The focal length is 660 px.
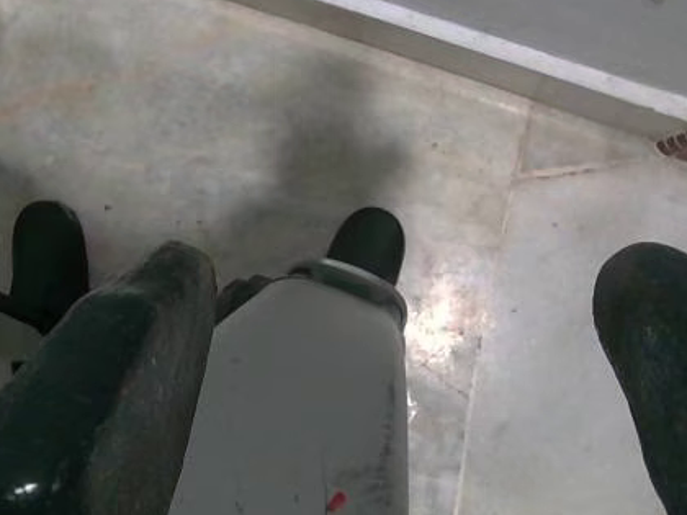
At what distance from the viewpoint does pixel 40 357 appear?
6.6cm

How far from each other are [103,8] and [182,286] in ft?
2.051

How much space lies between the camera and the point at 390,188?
614 mm

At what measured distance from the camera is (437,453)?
0.623 meters

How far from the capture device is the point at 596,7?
0.394 metres

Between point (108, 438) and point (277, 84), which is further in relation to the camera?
point (277, 84)

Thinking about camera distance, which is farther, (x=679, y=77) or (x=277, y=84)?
(x=277, y=84)

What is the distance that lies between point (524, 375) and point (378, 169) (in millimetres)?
237

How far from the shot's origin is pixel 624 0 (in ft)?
1.228

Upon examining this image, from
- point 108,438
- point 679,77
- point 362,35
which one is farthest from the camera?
point 362,35

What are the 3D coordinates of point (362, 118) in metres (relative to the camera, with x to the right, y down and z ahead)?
(0.017, -0.131, 0.610)

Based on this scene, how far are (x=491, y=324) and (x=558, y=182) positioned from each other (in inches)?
5.77

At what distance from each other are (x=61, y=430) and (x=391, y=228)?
21.60 inches

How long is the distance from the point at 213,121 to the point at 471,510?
444mm

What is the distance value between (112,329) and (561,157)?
588 millimetres

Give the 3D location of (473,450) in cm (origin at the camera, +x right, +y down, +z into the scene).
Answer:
(12.2, 18.2, 62.0)

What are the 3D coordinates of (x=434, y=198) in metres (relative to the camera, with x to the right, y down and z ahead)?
(0.085, -0.056, 0.611)

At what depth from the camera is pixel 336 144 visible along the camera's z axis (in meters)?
0.614

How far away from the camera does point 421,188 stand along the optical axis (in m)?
0.612

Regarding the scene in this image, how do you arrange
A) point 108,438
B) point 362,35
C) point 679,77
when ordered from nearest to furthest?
point 108,438 < point 679,77 < point 362,35

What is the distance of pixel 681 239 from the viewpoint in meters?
0.598

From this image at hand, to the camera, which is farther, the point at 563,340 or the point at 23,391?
the point at 563,340

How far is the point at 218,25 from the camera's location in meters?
0.612
